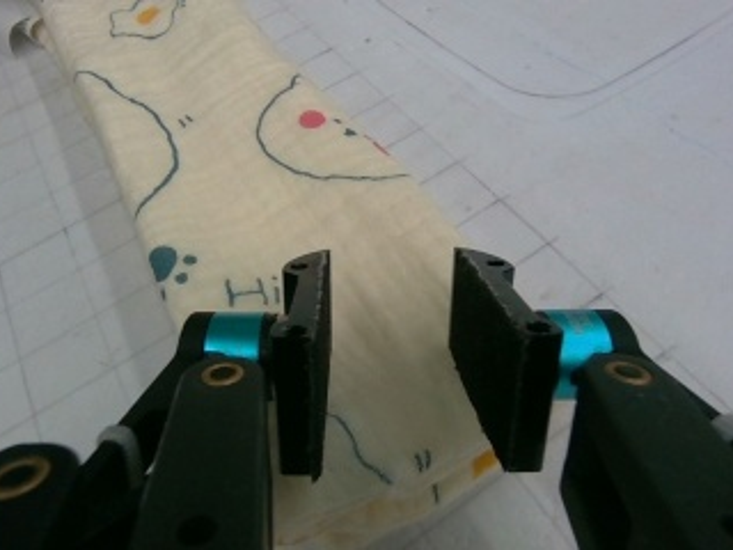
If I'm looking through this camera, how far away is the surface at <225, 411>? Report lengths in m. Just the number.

0.060

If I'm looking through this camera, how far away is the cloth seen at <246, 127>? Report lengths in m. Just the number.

0.144

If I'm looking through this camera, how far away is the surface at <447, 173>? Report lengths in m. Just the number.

0.156

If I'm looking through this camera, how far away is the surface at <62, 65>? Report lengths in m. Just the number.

0.180

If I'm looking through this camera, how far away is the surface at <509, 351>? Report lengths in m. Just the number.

0.072

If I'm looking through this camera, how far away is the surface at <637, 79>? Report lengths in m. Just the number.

0.170

